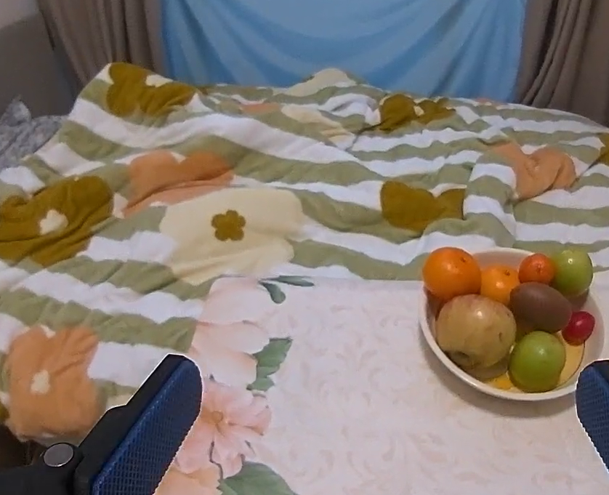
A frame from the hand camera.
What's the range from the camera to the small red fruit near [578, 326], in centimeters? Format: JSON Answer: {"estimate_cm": 39.0}
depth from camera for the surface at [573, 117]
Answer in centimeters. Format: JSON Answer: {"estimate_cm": 124.4}
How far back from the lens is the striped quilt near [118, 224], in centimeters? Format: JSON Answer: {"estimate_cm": 92.9}
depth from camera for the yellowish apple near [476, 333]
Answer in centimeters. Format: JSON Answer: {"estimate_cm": 35.6}
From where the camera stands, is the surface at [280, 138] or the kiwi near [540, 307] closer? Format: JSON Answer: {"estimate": "kiwi near [540, 307]"}
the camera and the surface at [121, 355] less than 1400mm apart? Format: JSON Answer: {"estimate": true}
